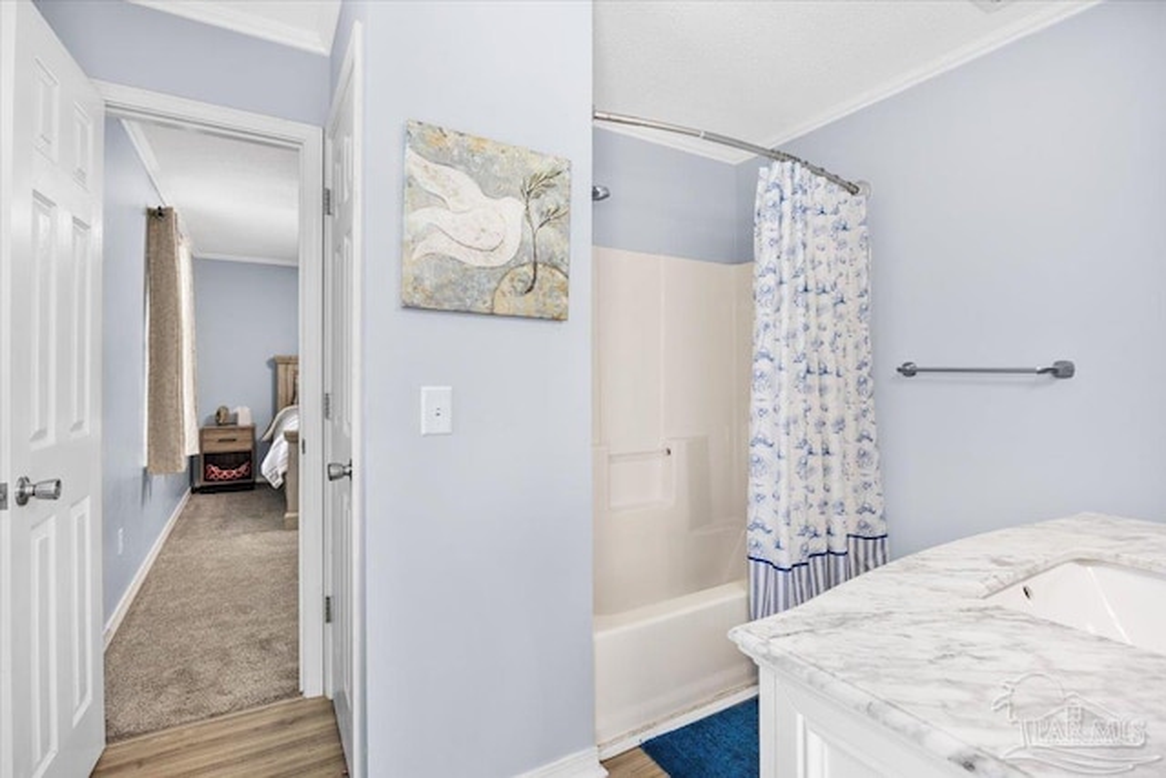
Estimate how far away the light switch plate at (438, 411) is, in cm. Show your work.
Edges: (436, 386), (436, 434)
True size ≈ 12.1 cm
Size in pixels = 434 - 386 = 48 px
Focal length ≈ 580 px
Depth = focal length * true size / size in pixels = 580 * 12.1 / 48 = 146.2 cm
